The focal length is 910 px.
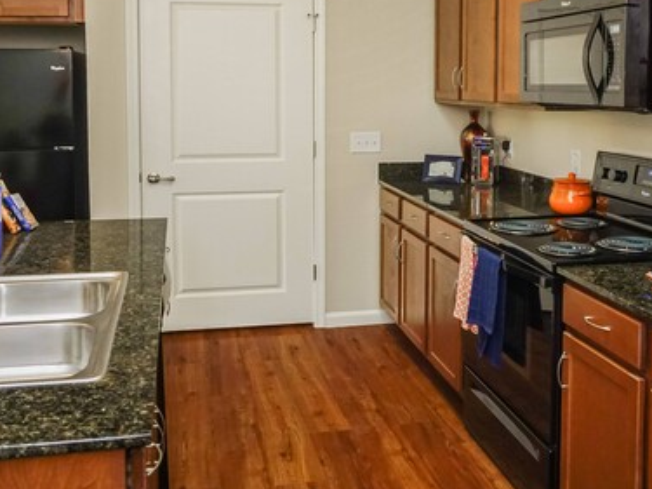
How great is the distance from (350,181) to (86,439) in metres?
3.90

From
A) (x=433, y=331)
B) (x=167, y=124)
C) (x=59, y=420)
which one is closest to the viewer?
(x=59, y=420)

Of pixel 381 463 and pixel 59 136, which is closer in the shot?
pixel 381 463

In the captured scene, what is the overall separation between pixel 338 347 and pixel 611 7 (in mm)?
2568

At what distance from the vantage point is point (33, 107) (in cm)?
455

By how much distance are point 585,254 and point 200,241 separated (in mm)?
2781

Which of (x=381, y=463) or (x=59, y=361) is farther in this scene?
(x=381, y=463)

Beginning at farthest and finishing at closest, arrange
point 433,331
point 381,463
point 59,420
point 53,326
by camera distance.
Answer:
point 433,331, point 381,463, point 53,326, point 59,420

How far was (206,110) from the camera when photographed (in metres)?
4.98

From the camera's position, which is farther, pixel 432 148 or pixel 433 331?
pixel 432 148

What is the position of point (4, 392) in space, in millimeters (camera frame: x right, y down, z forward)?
(-535, 246, 1523)

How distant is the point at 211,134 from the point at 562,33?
2.32 metres

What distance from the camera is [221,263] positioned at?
512cm

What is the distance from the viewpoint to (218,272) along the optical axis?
202 inches

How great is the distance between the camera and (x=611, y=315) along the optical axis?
231 centimetres

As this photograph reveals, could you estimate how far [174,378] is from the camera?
4331 millimetres

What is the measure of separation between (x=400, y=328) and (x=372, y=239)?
699mm

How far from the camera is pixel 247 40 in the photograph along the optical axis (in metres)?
4.96

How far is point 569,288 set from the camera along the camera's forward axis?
257cm

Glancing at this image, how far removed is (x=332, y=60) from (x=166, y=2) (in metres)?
0.94

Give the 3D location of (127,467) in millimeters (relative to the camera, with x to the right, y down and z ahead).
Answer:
(-302, 340, 1387)

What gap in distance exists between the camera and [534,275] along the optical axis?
275 cm

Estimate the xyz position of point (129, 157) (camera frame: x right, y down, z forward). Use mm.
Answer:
(-1047, -463, 4893)
